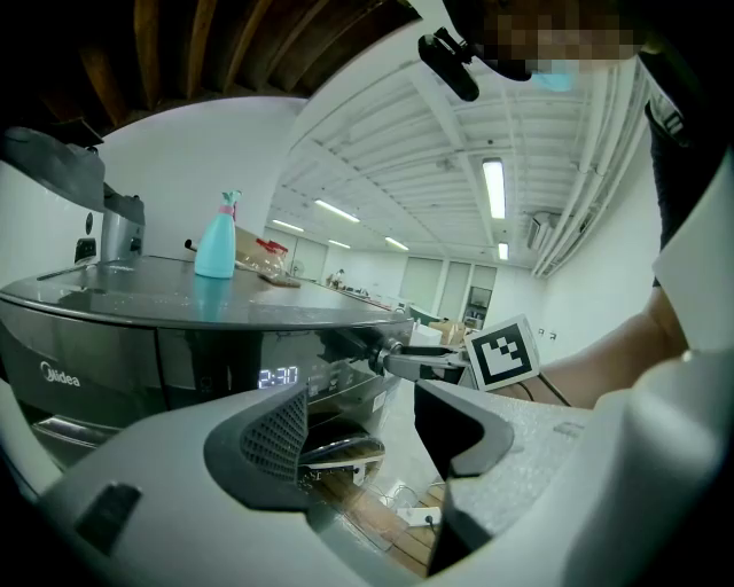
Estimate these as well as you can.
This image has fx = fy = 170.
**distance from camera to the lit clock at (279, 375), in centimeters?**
Approx. 14.2 cm.

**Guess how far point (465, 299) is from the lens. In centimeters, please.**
Approx. 471.3 cm.

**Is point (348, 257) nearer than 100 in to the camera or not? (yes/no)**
No.

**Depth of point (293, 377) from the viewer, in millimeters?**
Approx. 153 mm.

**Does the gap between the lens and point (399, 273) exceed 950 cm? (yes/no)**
No.

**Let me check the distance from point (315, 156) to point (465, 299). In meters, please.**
Approx. 5.085 m.

